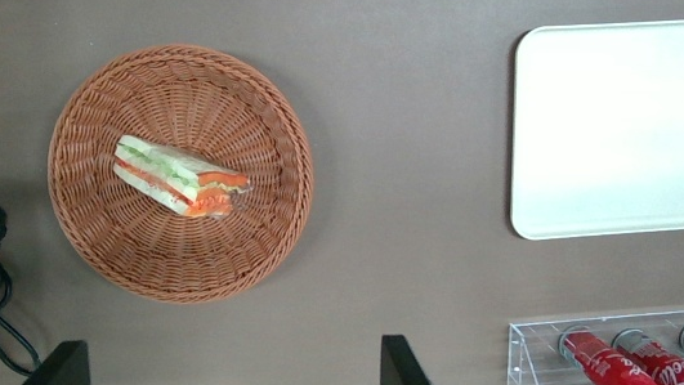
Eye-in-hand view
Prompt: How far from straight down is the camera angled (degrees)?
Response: 14

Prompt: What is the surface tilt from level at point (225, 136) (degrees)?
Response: 1

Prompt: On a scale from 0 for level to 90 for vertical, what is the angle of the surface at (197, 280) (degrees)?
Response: 52

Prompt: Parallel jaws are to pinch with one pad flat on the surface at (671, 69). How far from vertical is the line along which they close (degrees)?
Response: 0

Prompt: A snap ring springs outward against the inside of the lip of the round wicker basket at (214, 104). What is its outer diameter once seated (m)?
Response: 0.27

